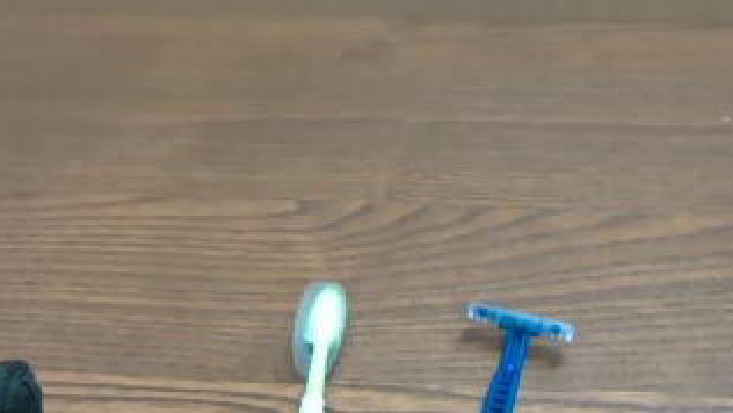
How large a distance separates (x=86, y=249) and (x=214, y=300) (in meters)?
0.08

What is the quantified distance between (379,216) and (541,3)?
11.11 inches

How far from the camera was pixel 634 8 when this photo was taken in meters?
0.57

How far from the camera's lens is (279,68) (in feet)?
1.77

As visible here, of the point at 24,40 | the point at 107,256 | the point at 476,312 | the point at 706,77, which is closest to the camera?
the point at 476,312

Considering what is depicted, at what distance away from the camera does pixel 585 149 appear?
44.1cm

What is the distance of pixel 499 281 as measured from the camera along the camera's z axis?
13.97 inches

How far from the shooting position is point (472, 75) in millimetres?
519

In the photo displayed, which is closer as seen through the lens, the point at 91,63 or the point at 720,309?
the point at 720,309

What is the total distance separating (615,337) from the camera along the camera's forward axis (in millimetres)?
324

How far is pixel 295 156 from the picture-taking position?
17.53 inches

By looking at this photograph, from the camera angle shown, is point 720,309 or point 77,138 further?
point 77,138

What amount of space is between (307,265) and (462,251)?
76 mm

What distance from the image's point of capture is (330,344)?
1.009 feet

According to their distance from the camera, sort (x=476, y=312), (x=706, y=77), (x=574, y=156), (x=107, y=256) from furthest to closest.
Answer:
(x=706, y=77)
(x=574, y=156)
(x=107, y=256)
(x=476, y=312)

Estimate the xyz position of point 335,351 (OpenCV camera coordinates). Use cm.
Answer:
(-1.2, 5.8, 31.5)

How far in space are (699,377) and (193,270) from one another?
23.0 centimetres

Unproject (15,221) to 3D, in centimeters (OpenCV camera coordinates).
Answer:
(-18.2, 0.7, 40.6)

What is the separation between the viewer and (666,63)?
52.7 centimetres

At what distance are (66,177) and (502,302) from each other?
257 mm

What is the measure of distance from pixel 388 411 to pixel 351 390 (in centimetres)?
1.8

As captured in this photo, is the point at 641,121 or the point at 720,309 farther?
the point at 641,121

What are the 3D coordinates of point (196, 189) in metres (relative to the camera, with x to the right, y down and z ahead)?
(-0.093, -0.010, 0.423)
